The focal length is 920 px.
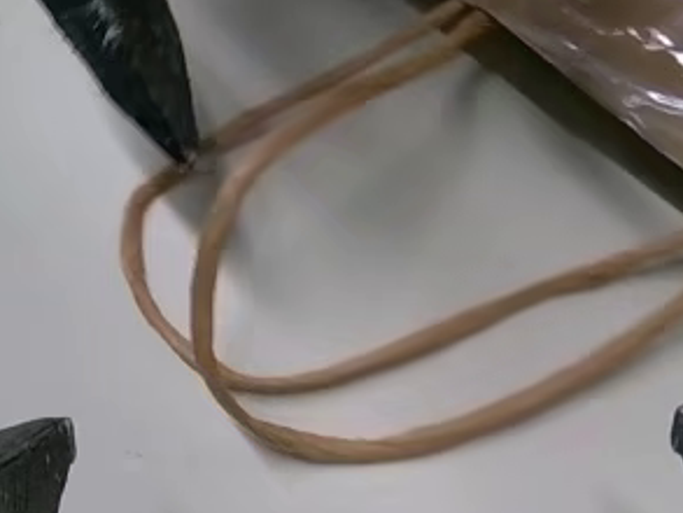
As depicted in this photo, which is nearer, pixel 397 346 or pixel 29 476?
pixel 29 476

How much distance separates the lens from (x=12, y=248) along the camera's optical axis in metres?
0.175

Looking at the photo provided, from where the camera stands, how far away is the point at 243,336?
16.2 cm

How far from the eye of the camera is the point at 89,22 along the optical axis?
0.500ft

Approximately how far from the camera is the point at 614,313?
0.522 ft

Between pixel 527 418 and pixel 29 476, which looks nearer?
pixel 29 476

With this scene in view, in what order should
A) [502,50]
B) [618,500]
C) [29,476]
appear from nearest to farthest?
[29,476] → [618,500] → [502,50]

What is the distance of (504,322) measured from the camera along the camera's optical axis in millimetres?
160

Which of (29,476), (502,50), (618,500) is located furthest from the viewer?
(502,50)

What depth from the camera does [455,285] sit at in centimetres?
16.4

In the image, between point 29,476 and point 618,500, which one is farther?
point 618,500

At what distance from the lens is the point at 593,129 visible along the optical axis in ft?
0.592

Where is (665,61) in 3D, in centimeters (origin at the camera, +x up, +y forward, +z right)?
(3.7, 18.3, 6.1)

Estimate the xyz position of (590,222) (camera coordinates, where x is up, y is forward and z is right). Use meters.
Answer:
(0.006, 0.169, 0.044)

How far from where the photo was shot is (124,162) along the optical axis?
185mm

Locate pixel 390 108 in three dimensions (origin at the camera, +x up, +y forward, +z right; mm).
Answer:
(29, 187, 9)

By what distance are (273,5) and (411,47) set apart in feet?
0.105

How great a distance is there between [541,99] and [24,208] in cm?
10.4

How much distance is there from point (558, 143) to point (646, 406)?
55 mm

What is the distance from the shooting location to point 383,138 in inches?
7.22

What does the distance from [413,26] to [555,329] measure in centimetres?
7.5

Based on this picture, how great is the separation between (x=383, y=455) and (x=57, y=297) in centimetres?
6.8

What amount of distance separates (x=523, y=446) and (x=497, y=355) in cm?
1.7
